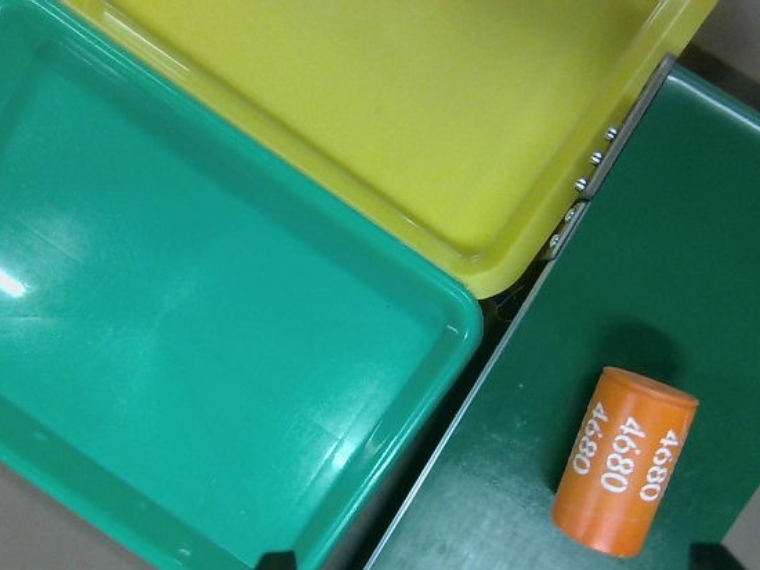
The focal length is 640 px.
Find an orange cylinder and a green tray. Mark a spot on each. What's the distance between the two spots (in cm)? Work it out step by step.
Orange cylinder: at (639, 417), depth ≈ 29.2 cm
Green tray: at (224, 351), depth ≈ 39.9 cm
Difference in the image plane ≈ 22.6 cm
Depth difference = 39.9 - 29.2 = 10.7 cm
Total distance = √(difference in the image plane² + depth difference²) = √(22.6² + 10.7²) = 25.0 cm
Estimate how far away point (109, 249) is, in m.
0.394
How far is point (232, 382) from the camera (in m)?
0.401
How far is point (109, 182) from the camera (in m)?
0.388
